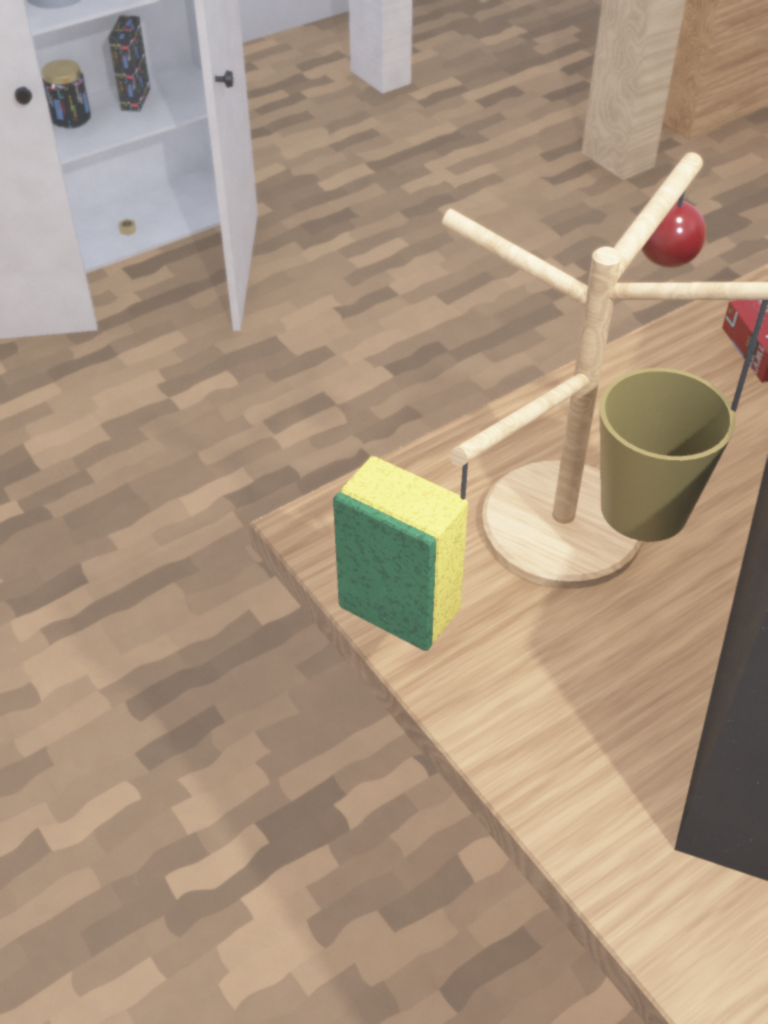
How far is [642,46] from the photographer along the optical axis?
2421mm

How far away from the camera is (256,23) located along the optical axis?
3.058 metres

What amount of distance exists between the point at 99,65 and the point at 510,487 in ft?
6.154

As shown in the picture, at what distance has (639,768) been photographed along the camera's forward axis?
706mm

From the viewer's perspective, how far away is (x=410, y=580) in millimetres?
621

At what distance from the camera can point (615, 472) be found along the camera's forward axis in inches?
27.14

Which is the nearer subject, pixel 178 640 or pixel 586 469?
pixel 586 469

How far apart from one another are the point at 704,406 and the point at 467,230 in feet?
0.567

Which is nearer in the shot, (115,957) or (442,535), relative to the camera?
(442,535)

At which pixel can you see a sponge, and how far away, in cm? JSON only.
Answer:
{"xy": [399, 551], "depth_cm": 61.0}

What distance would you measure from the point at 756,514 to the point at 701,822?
241 mm

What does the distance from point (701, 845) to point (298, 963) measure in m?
0.950

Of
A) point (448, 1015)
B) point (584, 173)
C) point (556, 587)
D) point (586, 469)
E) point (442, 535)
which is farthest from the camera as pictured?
point (584, 173)

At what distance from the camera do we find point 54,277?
7.206ft

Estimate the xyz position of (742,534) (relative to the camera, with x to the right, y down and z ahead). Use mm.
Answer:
(247, 16, 828)

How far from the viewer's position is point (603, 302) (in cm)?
67.6

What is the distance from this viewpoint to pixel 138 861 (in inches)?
62.00

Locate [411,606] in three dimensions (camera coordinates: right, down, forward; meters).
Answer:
(0.015, 0.050, 0.637)

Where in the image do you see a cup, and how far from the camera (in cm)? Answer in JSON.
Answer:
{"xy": [660, 427], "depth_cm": 73.0}
